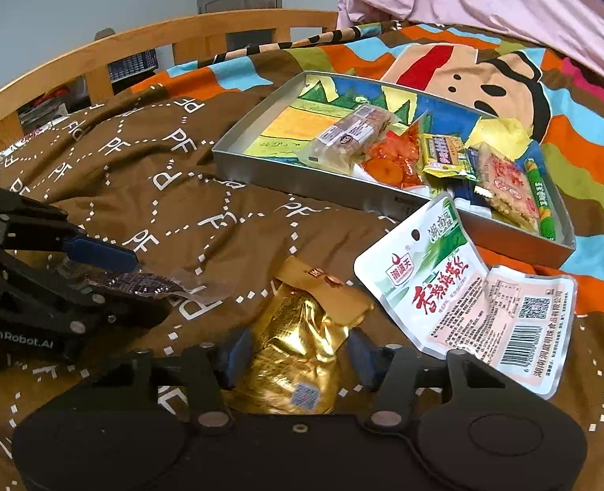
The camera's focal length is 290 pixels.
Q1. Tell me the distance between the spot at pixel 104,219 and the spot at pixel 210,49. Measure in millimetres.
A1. 482 millimetres

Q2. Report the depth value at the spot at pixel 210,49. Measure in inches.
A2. 20.0 inches

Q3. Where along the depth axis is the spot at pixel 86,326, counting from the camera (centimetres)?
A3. 9.5 centimetres

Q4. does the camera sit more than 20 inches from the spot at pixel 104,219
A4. Nope

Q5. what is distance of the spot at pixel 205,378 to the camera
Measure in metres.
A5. 0.071 metres

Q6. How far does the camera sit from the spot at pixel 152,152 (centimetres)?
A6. 26.8 centimetres

